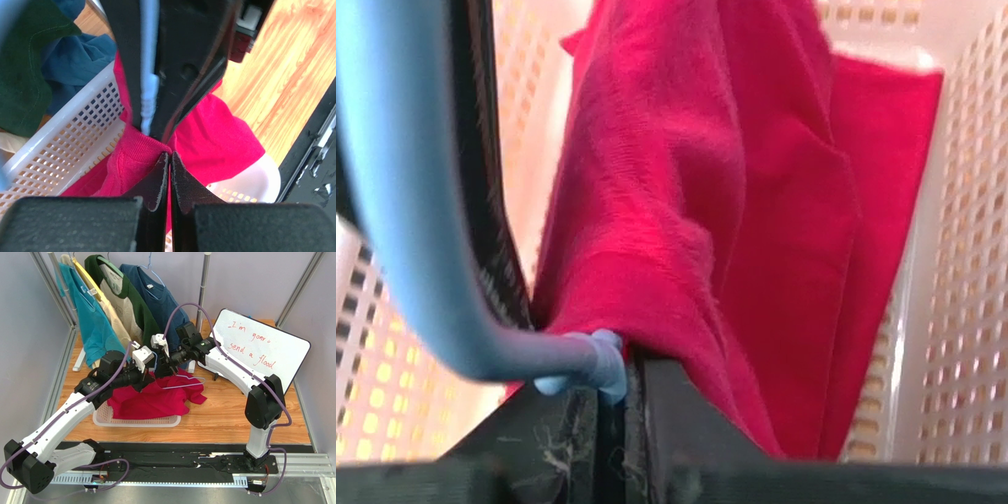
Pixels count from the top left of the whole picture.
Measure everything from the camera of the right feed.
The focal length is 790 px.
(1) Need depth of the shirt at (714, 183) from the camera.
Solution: 0.169m
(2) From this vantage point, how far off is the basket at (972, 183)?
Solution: 0.330m
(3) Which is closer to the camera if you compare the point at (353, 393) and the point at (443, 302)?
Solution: The point at (443, 302)
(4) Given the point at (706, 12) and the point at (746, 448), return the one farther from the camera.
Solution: The point at (706, 12)
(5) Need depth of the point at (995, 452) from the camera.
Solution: 0.262m
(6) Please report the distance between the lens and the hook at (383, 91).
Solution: 0.050m
